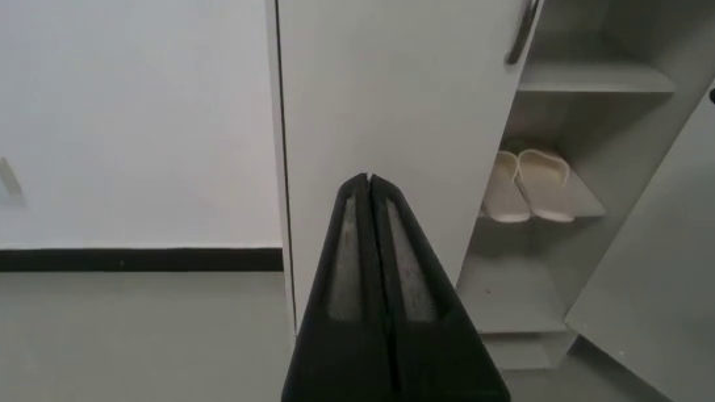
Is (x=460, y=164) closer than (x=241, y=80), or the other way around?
(x=460, y=164)

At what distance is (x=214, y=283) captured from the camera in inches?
36.74

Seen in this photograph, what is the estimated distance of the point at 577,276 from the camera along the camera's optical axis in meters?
0.75

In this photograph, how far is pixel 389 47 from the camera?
41.2cm

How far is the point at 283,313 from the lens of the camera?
0.89m

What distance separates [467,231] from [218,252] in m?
0.57

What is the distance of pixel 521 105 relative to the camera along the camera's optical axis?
0.78m

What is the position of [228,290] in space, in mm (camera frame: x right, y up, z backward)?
(-282, -197, -921)

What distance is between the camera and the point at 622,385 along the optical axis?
84.3 centimetres

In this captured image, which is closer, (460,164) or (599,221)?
(460,164)

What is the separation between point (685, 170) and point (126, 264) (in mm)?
996

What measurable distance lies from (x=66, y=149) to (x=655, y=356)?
1.02 meters

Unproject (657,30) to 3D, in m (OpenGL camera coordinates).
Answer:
(0.388, 0.220, -0.581)

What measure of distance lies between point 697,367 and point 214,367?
0.77 metres

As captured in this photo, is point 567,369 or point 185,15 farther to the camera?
point 567,369

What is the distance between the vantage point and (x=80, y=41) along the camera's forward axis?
2.115ft

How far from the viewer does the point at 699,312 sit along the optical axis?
0.58 m

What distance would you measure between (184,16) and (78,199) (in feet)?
1.45

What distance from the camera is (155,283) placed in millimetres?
923

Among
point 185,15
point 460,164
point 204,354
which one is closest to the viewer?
point 460,164

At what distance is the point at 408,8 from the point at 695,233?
0.46m

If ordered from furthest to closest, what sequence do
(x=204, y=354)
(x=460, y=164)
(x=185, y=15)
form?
(x=204, y=354), (x=185, y=15), (x=460, y=164)

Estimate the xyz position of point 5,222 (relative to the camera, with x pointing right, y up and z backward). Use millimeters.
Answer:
(-723, -44, -842)
